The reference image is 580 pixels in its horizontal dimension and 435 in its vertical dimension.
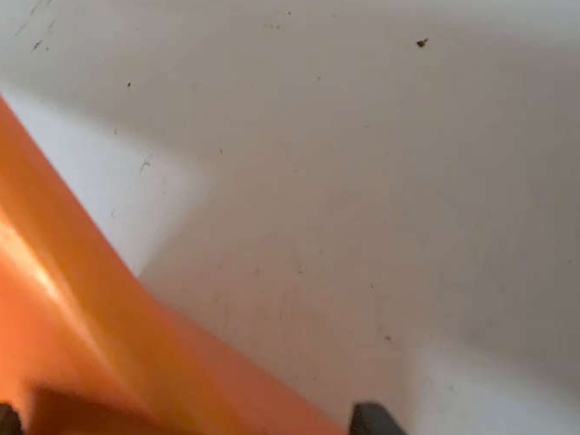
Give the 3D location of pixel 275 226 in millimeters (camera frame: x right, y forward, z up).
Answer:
(-7, 236, -2)

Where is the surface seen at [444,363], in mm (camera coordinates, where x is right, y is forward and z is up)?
(46, 204, -40)

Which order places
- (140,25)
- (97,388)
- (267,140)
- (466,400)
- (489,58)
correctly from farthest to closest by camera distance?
(140,25) → (267,140) → (489,58) → (466,400) → (97,388)

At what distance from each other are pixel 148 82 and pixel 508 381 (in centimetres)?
19.2

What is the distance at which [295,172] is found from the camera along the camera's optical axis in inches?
9.41

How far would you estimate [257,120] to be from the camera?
0.826 feet

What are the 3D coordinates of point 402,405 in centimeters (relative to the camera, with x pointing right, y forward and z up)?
(3.3, 20.5, -5.3)

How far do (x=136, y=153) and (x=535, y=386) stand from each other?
179 millimetres

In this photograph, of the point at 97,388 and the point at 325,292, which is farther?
the point at 325,292

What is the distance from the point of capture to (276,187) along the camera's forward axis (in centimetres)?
24.1

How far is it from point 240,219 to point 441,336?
3.32 inches

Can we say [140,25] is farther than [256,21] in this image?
Yes

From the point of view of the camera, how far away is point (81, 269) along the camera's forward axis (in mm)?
90

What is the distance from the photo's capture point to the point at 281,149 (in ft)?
0.798

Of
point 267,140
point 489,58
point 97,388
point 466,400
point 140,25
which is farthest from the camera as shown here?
point 140,25

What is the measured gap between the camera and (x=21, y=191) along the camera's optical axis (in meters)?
0.088

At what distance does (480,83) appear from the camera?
0.219m

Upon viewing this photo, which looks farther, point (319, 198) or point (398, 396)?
point (319, 198)

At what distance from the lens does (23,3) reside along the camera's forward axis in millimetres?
345

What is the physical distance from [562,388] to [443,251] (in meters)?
0.047

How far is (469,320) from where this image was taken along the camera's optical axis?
0.668 feet
